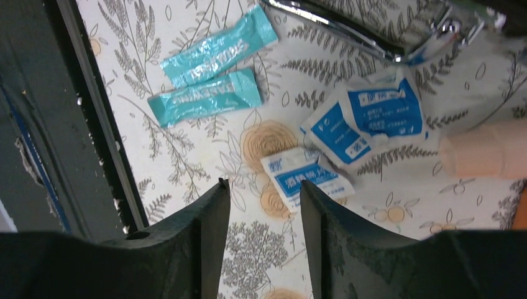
Q1. If the peach-coloured tube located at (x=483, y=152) were exchanged with the teal packet located at (x=225, y=48), would the peach-coloured tube have to travel rightward in the camera's view?
A1. No.

Q2. If this photo were printed on thin paper and viewed through the back against a light, would the blue-and-white packet located at (x=291, y=166) appear to the left or right of the peach-coloured tube?
A2. Right.

Q3. Once the picture is rotated 180 degrees, which would have the smaller top-origin y pixel value, the teal packet located at (x=225, y=48) or the peach-coloured tube?
A3. The peach-coloured tube.

